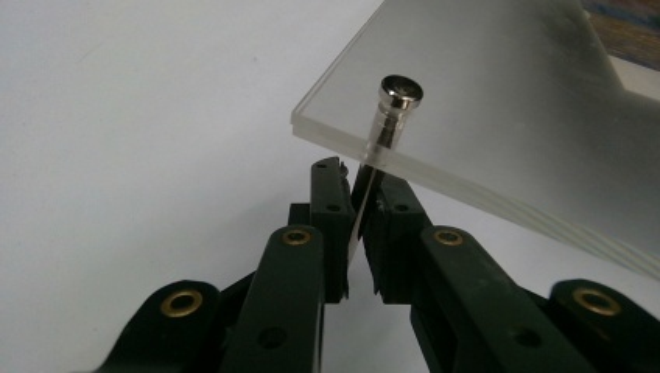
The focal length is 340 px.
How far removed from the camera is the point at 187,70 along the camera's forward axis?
0.166m

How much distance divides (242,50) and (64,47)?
0.086 metres

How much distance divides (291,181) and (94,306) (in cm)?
7.9

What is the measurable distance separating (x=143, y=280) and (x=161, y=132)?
0.211 ft

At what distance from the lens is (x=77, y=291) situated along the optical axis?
10.9 cm

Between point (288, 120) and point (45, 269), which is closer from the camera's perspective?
point (45, 269)

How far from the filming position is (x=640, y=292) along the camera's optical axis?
0.384 feet

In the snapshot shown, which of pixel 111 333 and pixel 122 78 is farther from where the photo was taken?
pixel 122 78

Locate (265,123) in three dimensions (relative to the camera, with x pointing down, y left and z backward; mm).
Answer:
(-29, 30, -154)

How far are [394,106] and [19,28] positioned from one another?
0.655 feet

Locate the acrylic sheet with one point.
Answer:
(506, 117)

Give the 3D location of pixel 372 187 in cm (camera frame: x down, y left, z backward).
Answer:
(0.0, -1.2, -9.4)

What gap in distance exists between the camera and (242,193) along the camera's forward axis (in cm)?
13.4

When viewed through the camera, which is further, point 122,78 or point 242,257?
point 122,78

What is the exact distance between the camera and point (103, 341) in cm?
10.3

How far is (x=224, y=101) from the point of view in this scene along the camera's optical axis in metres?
0.159

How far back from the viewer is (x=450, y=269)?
64mm

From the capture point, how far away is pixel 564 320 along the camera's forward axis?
0.059 m

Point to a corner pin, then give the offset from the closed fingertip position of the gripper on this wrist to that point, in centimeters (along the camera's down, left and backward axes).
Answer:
[393,109], offset (-1.5, -1.1, 2.1)
